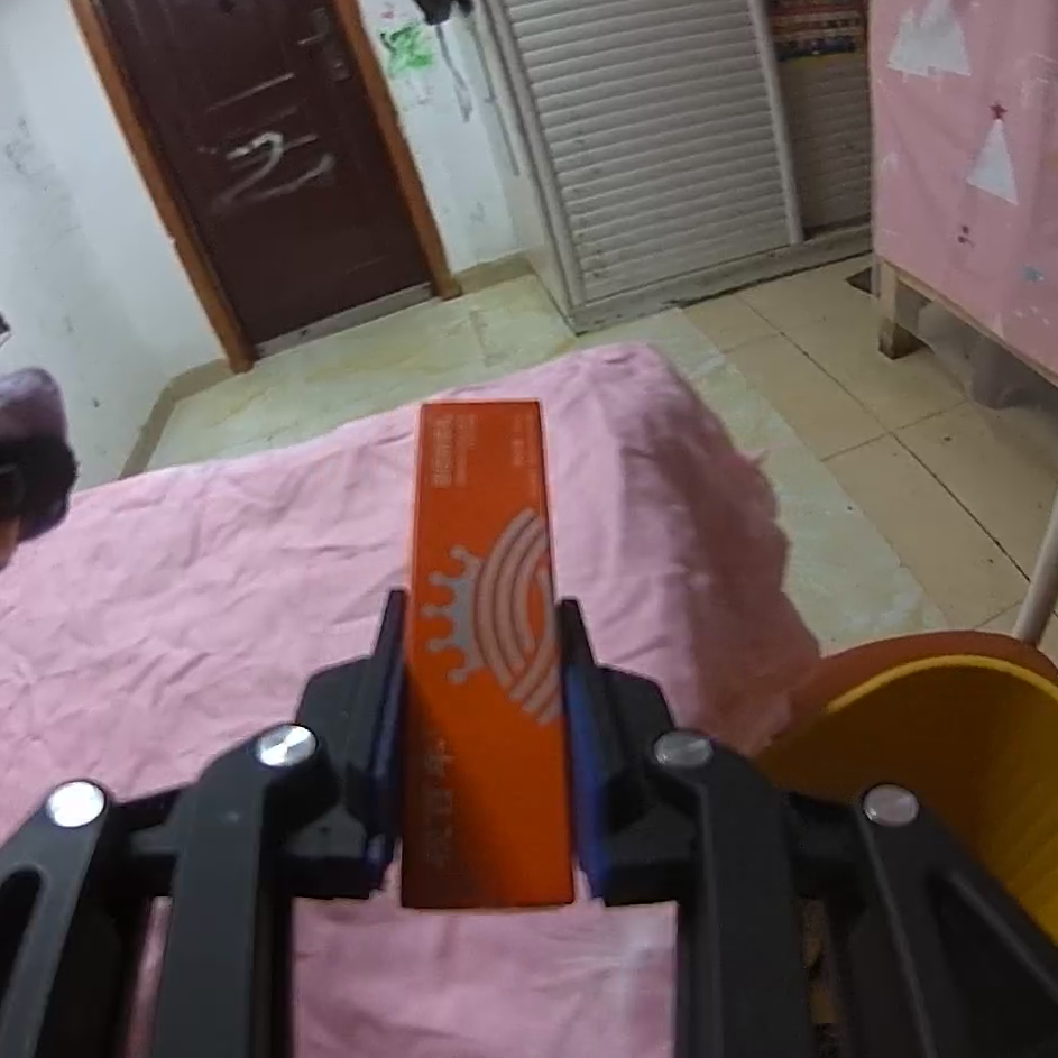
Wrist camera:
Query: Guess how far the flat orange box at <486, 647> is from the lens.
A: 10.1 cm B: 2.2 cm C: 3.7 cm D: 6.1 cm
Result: A
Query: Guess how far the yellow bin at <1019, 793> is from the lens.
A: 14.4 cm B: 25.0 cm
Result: B
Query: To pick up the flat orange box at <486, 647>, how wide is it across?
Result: 2.3 cm
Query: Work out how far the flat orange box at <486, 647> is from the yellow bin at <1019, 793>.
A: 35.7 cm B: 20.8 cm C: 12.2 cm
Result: A
